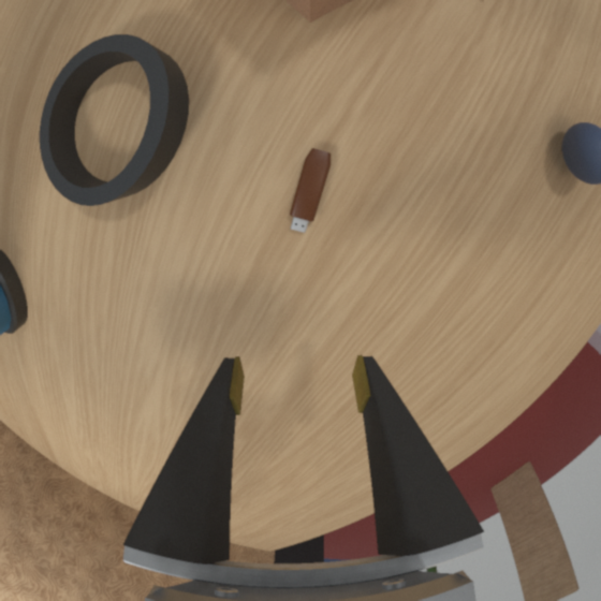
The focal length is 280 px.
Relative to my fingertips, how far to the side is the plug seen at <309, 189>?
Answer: About 0.007 metres right.
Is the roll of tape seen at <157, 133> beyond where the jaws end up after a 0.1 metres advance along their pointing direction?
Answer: no
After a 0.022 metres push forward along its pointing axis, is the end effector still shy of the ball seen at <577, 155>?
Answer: yes
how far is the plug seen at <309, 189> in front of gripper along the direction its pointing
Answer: Roughly 0.070 metres.
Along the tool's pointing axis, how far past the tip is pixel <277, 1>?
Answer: Looks like 0.103 metres.
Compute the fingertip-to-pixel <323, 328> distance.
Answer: Approximately 0.072 metres.
